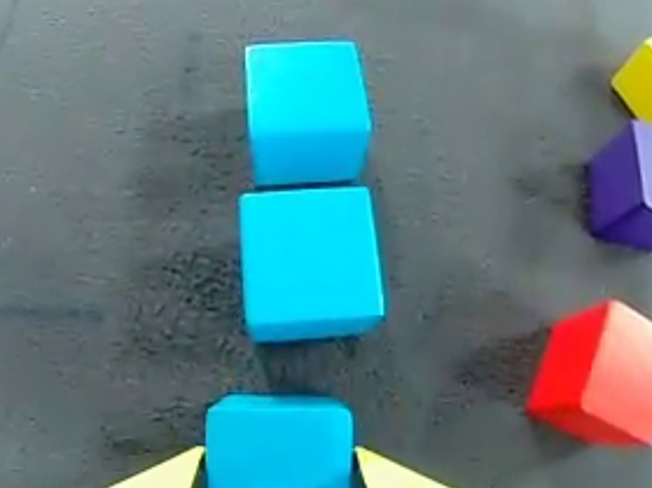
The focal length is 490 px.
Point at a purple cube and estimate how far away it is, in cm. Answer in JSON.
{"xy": [646, 171], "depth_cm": 11.2}
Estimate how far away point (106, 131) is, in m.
0.150
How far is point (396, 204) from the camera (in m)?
0.142
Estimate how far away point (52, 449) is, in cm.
12.2
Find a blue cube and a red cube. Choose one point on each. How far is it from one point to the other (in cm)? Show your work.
Blue cube: pixel (304, 85), depth ≈ 11.9 cm
Red cube: pixel (611, 365), depth ≈ 9.8 cm
Offset across the image ≈ 10.2 cm
Depth offset = 11.9 − 9.8 = 2.1 cm
Total distance = √(offset across the image² + depth offset²) = √(10.2² + 2.1²) = 10.4 cm
